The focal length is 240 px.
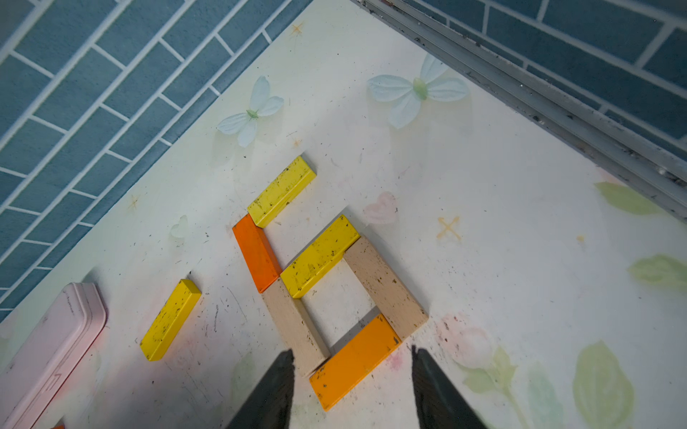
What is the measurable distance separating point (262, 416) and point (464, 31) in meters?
0.426

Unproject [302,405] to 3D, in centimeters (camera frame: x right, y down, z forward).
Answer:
(-4.2, 16.2, 22.9)

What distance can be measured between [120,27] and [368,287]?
43.9 cm

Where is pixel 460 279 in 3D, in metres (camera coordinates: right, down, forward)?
(0.099, 0.047, 0.211)

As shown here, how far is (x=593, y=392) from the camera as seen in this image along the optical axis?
0.537 ft

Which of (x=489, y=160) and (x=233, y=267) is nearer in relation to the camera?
(x=489, y=160)

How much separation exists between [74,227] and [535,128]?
726 mm

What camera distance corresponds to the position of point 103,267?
0.402 m

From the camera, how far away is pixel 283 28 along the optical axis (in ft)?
1.382

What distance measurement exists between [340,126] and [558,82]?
243 mm

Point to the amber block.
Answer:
(354, 366)

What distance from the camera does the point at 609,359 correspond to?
0.542 ft

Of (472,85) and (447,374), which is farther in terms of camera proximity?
(472,85)

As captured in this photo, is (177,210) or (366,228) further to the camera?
(177,210)

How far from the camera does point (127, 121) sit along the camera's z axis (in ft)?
1.262

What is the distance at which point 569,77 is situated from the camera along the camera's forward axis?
0.253 metres

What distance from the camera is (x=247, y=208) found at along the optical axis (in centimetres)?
30.0

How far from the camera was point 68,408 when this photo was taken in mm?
343
